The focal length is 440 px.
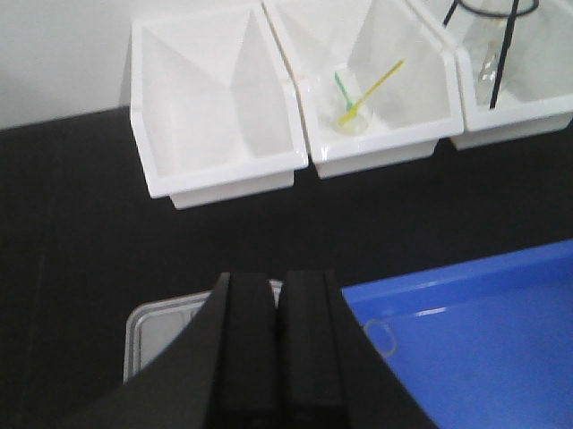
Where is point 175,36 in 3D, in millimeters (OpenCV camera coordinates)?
(-123, -200, 552)

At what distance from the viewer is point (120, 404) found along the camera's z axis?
6.4 centimetres

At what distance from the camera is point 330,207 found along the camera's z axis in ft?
1.534

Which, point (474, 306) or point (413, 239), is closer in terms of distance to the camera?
point (474, 306)

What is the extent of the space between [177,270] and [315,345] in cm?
36.9

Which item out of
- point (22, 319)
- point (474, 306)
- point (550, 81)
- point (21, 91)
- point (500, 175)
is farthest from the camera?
point (21, 91)

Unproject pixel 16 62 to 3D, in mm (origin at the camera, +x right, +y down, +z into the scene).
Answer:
(-315, -165, 544)

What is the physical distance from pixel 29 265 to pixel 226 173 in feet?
0.732

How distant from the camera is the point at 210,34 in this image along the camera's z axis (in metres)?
0.558

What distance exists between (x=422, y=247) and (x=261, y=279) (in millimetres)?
349

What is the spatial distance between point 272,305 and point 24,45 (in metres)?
0.564

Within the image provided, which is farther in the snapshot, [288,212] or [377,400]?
[288,212]

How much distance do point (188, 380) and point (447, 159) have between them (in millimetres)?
481

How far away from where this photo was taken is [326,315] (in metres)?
0.091

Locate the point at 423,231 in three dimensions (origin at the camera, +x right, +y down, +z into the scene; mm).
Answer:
(146, 34, 435)

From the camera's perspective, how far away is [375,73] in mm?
576

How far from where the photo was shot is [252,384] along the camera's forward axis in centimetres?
7.5

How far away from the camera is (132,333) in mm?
389

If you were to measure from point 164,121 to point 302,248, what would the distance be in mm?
229

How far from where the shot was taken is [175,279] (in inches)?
16.85

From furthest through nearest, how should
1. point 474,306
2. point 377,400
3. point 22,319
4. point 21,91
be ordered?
point 21,91 → point 22,319 → point 474,306 → point 377,400

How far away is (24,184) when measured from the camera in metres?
0.529

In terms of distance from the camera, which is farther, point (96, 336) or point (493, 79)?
point (493, 79)
